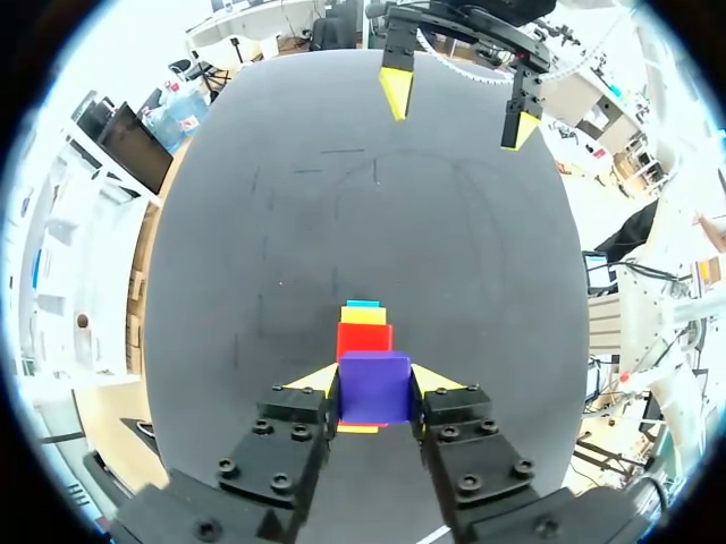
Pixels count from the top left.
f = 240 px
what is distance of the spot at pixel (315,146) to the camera 0.293 meters
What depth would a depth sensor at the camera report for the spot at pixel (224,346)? 0.232 meters
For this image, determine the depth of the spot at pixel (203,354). 0.228 meters
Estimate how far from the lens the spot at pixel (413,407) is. 0.087 meters
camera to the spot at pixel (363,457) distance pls 0.214 meters
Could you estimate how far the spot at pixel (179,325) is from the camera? 0.232 meters
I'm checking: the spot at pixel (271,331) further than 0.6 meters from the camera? no
